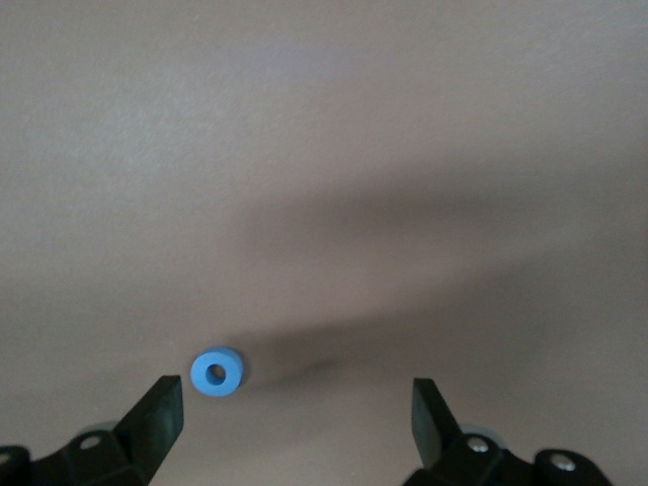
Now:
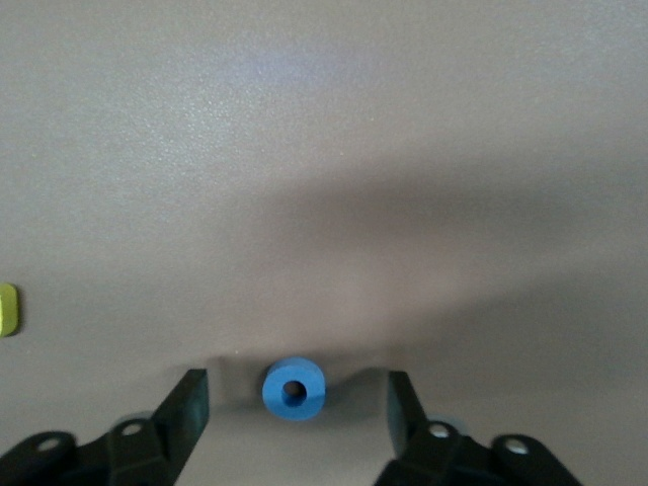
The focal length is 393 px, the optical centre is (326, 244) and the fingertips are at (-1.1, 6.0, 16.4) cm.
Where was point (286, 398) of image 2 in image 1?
[209, 377]
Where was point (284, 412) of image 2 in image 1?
[206, 389]
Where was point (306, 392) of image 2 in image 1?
[225, 373]
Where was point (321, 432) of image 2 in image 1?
[240, 404]
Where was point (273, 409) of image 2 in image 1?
[199, 386]
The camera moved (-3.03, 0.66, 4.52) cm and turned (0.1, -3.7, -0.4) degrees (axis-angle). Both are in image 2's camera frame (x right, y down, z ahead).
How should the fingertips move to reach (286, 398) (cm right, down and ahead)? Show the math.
In image 1: (209, 377)
Lens distortion: small
Without the rotation = (209, 377) rotated by (-0.1, 3.7, 0.4) degrees = (235, 375)
Disparity in x = 235 - 286 = -51 px
Pixels from centre = 235 - 326 = -91 px
Depth = (focal length * move right - pixels from centre * move ahead) / disparity = (393 * (-3.03) - (-91) * 4.52) / (-51) = (-1190.79 - (-411.32)) / (-51) = -779.47 / (-51) = 15.3 cm
Right of the camera = (x - centre x) * depth / focal length = (286 - 326) * 15.3 / 393 = -1.6 cm
Down from the camera = (y - centre y) * depth / focal length = (398 - 244) * 15.3 / 393 = 6.0 cm
Offset = (right, down, depth) - fingertips = (-1.6, 6.0, 15.3) - (-1.1, 6.0, 16.4) = (-0.5, 0.0, -1.1) cm
Between the fingers? yes
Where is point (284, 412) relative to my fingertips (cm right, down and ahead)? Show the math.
In image 1: (206, 389)
Lens distortion: small
Without the rotation = (206, 389) rotated by (-0.1, 3.7, 0.4) degrees = (232, 387)
Disparity in x = 232 - 284 = -52 px
Pixels from centre = 232 - 326 = -94 px
Depth = (focal length * move right - pixels from centre * move ahead) / disparity = (393 * (-3.03) - (-94) * 4.52) / (-52) = (-1190.79 - (-424.88)) / (-52) = -765.91 / (-52) = 14.7 cm
Right of the camera = (x - centre x) * depth / focal length = (284 - 326) * 14.7 / 393 = -1.6 cm
Down from the camera = (y - centre y) * depth / focal length = (412 - 244) * 14.7 / 393 = 6.3 cm
Offset = (right, down, depth) - fingertips = (-1.6, 6.3, 14.7) - (-1.1, 6.0, 16.4) = (-0.5, 0.3, -1.7) cm
Between the fingers? yes
